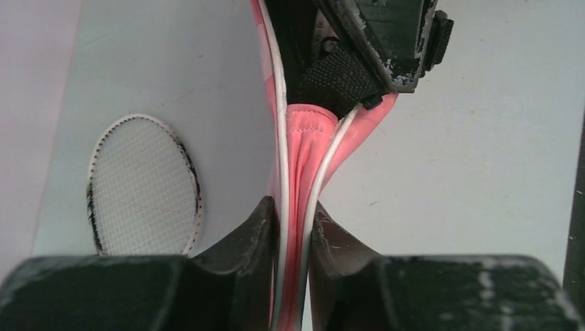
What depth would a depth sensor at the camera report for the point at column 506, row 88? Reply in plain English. Estimated at 0.287m.
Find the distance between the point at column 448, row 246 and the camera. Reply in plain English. It's 0.291m away.
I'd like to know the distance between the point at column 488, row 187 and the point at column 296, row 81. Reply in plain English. Close to 0.255m.
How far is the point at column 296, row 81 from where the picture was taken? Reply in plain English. About 0.120m.
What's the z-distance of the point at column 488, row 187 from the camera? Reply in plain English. 0.284m.
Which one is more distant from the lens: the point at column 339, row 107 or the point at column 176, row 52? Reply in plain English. The point at column 176, row 52 lies farther out.
